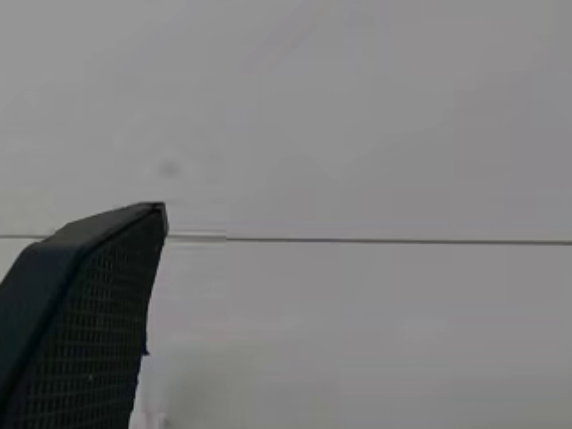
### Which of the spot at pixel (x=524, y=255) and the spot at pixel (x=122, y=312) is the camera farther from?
The spot at pixel (x=524, y=255), I'd say.

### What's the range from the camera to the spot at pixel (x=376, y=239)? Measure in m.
I'd say 0.250m.

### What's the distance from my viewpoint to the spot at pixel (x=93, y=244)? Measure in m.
Roughly 0.080m from the viewpoint.

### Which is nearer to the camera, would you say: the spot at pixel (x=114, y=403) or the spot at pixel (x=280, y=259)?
It's the spot at pixel (x=114, y=403).

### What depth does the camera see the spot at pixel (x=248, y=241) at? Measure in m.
The spot at pixel (x=248, y=241) sits about 0.249m away.

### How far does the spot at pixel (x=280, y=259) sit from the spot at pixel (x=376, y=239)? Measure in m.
About 0.035m.

